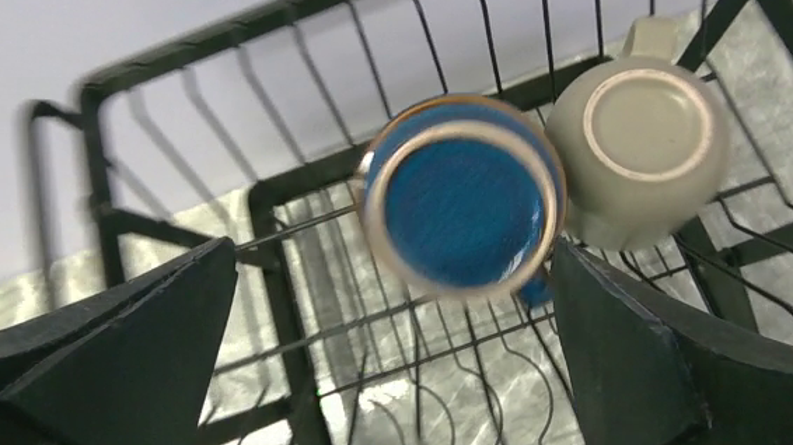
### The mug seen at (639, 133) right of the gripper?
yes

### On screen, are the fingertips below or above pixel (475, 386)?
In the photo, the fingertips are above pixel (475, 386).

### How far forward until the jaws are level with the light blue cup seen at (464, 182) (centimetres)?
1.9 centimetres from the fingertips.

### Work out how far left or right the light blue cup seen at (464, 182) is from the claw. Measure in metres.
Looks like 0.021 metres right.

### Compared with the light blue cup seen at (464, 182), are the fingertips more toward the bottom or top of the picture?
The fingertips are closer to the bottom edge than the light blue cup seen at (464, 182).

